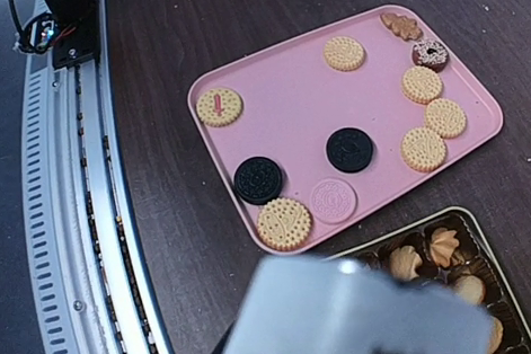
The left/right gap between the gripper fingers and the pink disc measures 0.9 centimeters to the right.
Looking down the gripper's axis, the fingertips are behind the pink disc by 22.5 centimeters.
